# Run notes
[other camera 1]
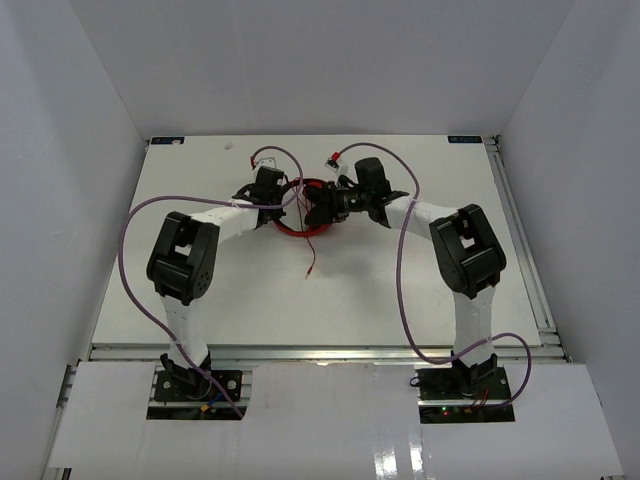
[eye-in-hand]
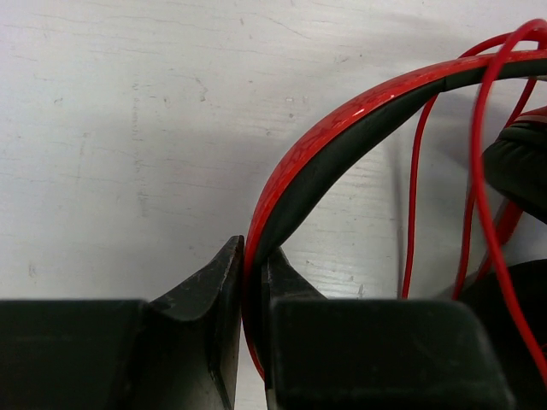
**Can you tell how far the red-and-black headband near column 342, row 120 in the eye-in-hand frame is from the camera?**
around 102mm

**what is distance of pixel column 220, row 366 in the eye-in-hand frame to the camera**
around 71mm

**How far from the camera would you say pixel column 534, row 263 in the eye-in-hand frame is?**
around 159mm

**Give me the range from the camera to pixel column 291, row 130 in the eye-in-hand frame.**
around 165mm

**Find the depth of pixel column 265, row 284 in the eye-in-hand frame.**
around 90mm

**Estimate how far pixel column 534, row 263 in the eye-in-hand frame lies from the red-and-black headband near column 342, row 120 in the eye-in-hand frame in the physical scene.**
around 132mm

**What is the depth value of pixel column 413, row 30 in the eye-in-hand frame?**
around 163mm

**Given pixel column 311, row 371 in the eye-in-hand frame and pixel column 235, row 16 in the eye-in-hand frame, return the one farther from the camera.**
pixel column 235, row 16 in the eye-in-hand frame

